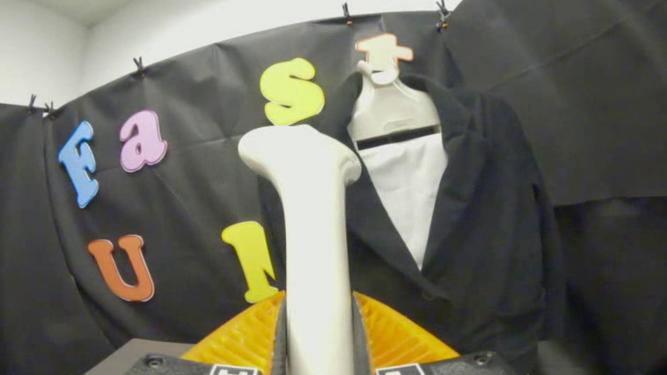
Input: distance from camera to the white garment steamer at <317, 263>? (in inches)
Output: 5.0 in
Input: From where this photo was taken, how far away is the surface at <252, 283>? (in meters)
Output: 0.829 m
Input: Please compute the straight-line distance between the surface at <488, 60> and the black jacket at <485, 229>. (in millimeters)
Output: 670 mm
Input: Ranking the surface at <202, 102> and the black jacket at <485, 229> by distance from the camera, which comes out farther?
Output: the surface at <202, 102>
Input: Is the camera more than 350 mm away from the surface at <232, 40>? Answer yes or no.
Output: yes
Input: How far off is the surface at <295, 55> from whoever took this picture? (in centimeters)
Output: 84.0 cm
